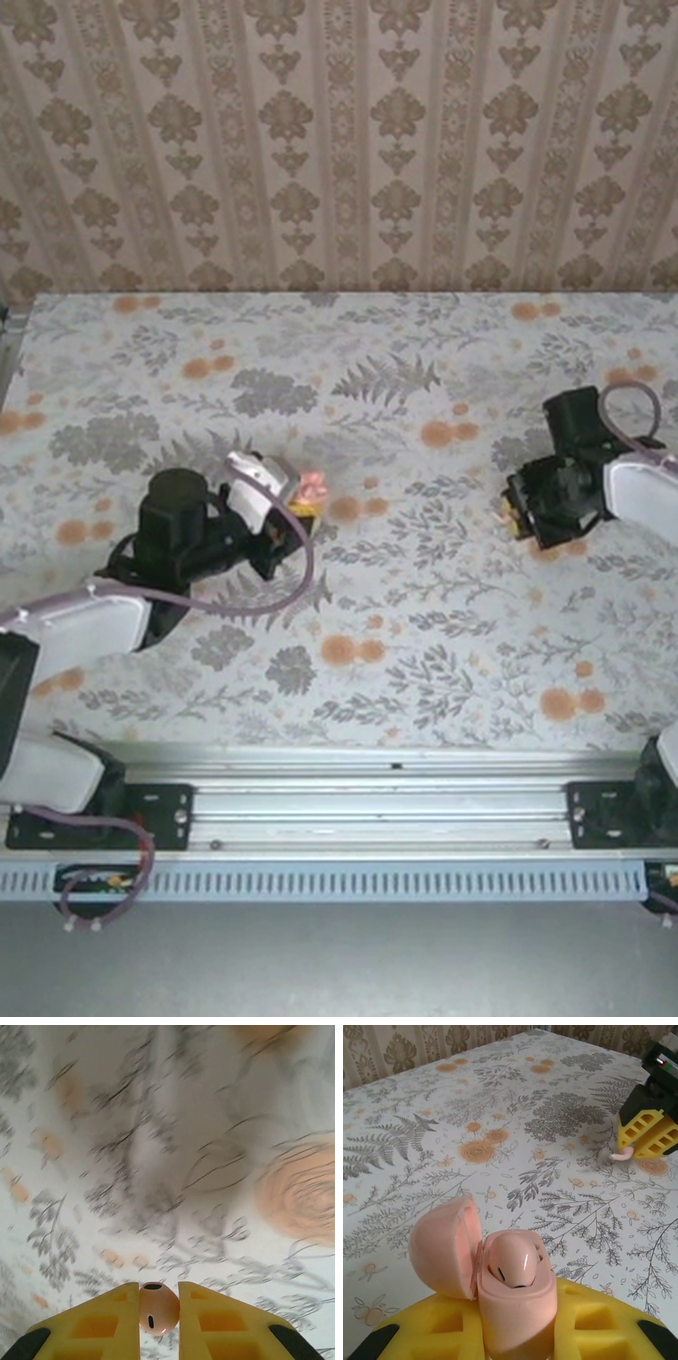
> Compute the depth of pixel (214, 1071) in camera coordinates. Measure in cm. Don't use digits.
Seven centimetres
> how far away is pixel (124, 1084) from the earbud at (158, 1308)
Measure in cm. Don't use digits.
Seven centimetres
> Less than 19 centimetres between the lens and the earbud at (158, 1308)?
Yes
